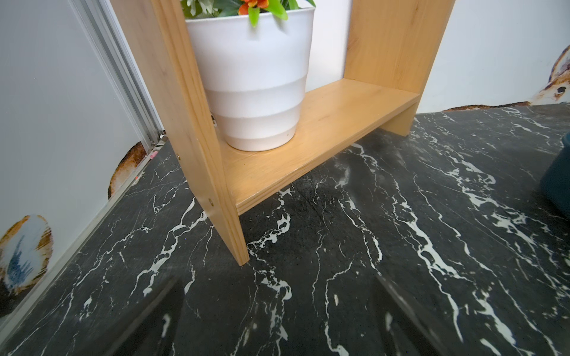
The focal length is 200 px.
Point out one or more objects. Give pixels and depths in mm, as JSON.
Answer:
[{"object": "white flower pot", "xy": [256, 92], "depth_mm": 173}, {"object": "wooden shelf", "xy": [324, 136], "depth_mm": 246}]

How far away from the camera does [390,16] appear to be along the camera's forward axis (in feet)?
1.024

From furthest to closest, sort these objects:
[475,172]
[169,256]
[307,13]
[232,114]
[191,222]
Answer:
1. [475,172]
2. [191,222]
3. [169,256]
4. [232,114]
5. [307,13]

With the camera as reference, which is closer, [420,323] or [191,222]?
[420,323]

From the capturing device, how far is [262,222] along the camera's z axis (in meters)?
0.248

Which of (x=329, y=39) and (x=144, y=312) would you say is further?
(x=329, y=39)

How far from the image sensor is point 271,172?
0.197 m

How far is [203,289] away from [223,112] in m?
0.162

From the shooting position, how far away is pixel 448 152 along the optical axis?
1.063 ft

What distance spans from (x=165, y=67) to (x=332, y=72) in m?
0.385

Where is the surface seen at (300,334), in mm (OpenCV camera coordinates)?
(18, 122, 161)

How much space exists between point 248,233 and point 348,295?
4.68 inches

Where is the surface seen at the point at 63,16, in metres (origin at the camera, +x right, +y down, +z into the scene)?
(-0.333, -0.229, 0.307)

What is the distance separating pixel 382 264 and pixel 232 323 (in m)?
0.149

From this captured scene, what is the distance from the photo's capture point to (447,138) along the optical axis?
0.353m

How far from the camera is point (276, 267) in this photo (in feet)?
0.666

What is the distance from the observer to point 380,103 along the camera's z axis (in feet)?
1.008

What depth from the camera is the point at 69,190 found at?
11.94 inches
